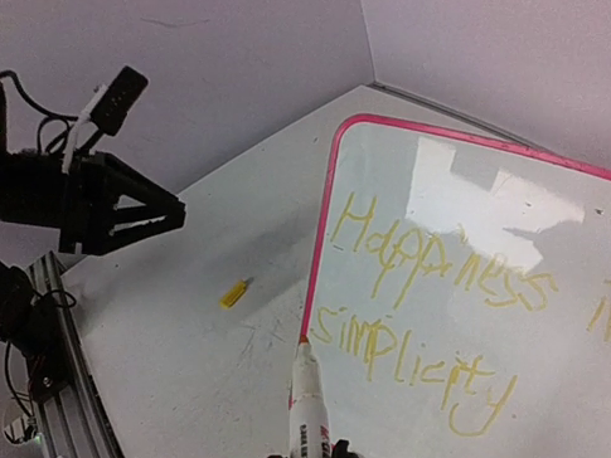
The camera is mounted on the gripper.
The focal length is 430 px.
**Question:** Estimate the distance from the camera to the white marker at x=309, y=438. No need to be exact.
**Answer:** 0.09 metres.

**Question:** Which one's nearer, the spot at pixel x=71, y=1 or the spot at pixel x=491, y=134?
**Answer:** The spot at pixel x=71, y=1.

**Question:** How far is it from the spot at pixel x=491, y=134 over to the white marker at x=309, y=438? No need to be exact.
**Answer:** 0.68 metres.

